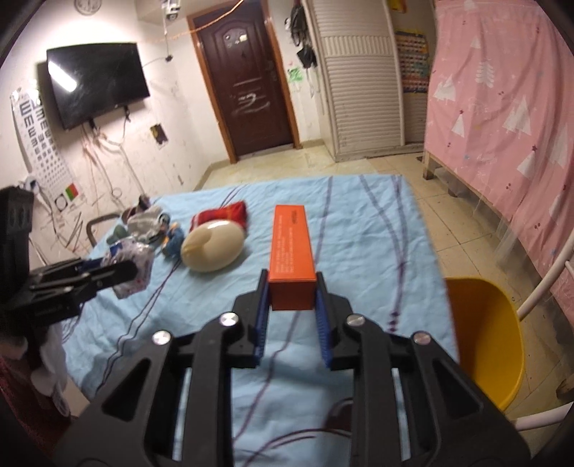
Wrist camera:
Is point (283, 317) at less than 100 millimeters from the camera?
No

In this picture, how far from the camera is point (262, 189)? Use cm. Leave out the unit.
34.3

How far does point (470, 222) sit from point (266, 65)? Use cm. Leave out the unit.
251.6

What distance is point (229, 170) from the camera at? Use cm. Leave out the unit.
252.1

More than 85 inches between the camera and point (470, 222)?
No

